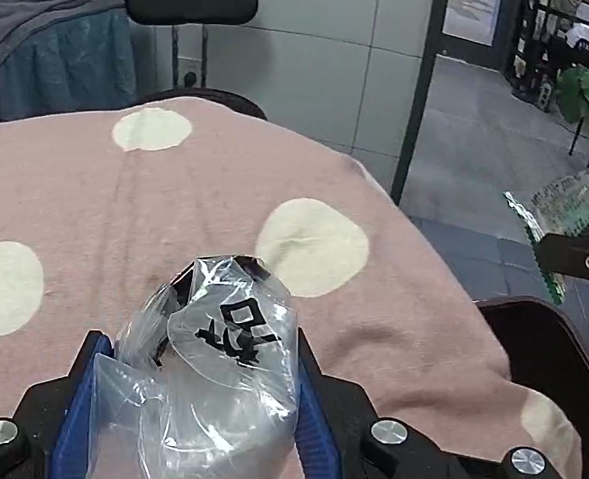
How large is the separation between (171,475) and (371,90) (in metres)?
1.240

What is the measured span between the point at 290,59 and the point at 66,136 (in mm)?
953

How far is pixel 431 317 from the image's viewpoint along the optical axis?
0.256 meters

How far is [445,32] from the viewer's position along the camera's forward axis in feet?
12.889

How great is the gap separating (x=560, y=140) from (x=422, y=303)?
329.3cm

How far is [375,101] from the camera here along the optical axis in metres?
1.245

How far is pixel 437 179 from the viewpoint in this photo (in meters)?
2.179

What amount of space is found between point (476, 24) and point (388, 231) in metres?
4.314

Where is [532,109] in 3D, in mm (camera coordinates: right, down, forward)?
(1890, -959, 3333)

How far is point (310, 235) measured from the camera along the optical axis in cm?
28.5

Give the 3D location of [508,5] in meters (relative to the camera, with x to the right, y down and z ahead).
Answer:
(1.987, -1.982, 3.596)

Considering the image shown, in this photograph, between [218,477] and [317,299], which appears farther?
[317,299]

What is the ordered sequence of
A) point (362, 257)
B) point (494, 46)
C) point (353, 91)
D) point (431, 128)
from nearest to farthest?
point (362, 257) → point (353, 91) → point (431, 128) → point (494, 46)

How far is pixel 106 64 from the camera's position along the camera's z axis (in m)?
0.937

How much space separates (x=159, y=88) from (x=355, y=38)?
0.529 m

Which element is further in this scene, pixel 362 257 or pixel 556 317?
pixel 556 317

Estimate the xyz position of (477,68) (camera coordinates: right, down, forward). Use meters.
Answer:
(1.716, -1.494, 3.970)

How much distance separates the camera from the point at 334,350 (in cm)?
23.8

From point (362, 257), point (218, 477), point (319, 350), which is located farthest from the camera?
point (362, 257)

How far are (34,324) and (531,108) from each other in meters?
3.872

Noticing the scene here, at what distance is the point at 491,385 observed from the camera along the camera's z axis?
21.7 centimetres

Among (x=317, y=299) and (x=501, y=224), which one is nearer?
(x=317, y=299)

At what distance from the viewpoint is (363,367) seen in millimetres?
230
